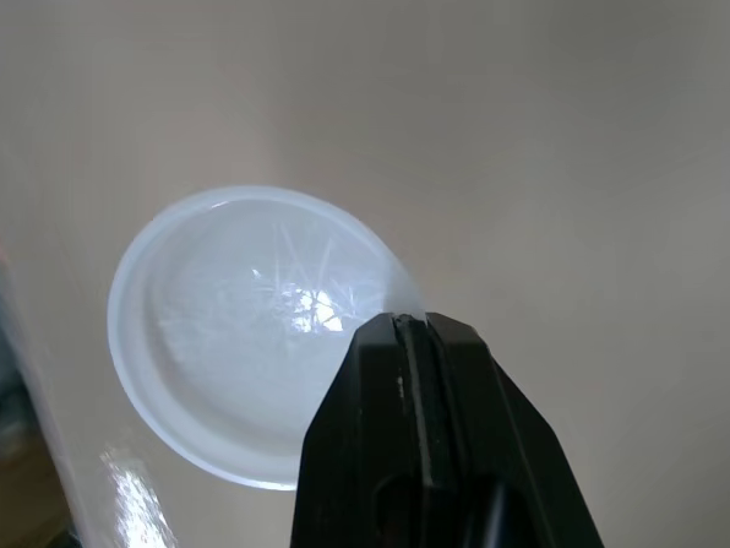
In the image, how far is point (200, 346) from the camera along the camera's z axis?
0.111 m

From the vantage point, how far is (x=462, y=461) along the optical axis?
0.189 ft

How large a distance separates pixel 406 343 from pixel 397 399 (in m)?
0.011

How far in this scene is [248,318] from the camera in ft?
0.365

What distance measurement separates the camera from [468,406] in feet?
0.205

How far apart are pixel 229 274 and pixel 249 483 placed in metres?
0.048

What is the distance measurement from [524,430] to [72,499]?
6.49 inches

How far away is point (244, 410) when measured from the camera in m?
0.114

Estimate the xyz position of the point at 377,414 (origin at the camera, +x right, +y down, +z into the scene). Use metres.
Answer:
(0.002, 0.019, 0.062)

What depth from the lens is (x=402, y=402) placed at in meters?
0.064

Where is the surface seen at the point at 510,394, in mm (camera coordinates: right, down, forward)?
(21, 18, 69)

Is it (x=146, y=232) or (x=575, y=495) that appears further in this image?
(x=146, y=232)

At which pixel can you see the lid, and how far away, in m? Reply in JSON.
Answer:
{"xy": [234, 342], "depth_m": 0.112}

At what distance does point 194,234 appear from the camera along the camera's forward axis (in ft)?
0.345

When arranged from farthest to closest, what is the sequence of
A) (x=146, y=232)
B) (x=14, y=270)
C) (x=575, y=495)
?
1. (x=14, y=270)
2. (x=146, y=232)
3. (x=575, y=495)

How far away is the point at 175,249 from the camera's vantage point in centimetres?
10.5

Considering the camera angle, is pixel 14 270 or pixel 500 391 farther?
pixel 14 270
